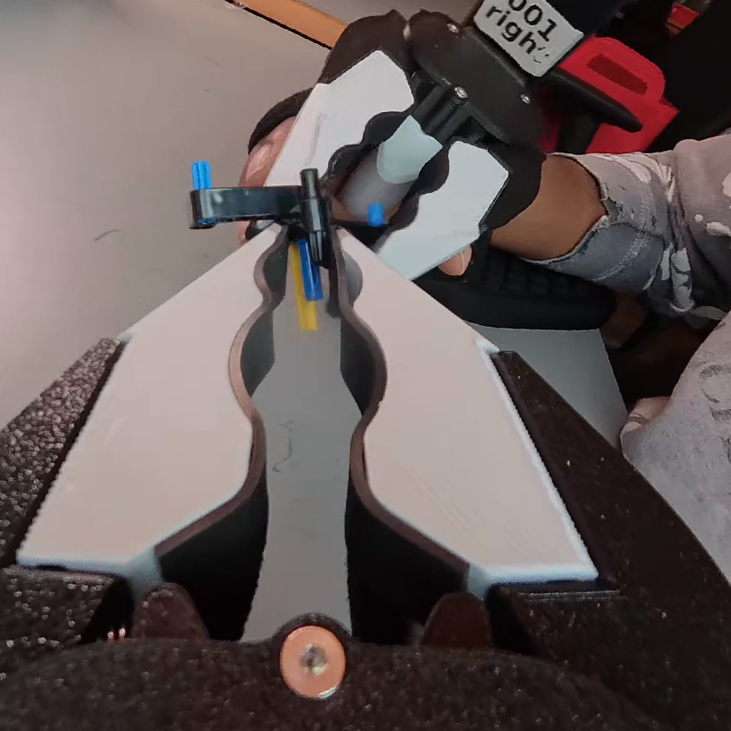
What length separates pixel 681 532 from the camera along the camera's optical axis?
0.07 metres

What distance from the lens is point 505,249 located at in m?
0.39

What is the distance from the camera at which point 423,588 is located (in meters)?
0.07

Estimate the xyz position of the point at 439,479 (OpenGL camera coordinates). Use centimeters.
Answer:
(0.9, -1.4, -7.7)

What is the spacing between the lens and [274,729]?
2.02 inches

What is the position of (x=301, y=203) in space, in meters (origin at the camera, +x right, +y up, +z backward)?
(-0.017, 0.042, -0.140)

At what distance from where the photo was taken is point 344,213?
25.4cm

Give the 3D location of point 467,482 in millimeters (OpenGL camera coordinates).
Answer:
(12, -14, -77)

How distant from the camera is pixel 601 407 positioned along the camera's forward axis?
0.36 metres

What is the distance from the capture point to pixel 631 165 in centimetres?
38.8

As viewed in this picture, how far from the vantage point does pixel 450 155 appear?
0.20 metres

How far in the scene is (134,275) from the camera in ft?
0.88
